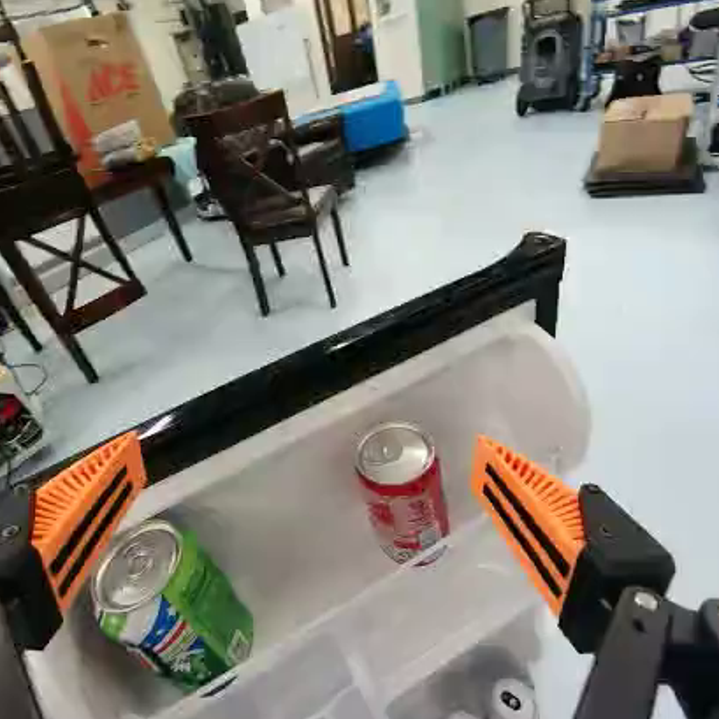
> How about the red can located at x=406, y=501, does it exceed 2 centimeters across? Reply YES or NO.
YES
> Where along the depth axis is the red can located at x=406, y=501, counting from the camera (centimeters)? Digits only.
26.9
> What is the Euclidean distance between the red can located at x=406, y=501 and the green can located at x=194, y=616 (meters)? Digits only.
0.142
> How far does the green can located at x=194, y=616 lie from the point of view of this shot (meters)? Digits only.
0.238
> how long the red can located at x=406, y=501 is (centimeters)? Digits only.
9.6
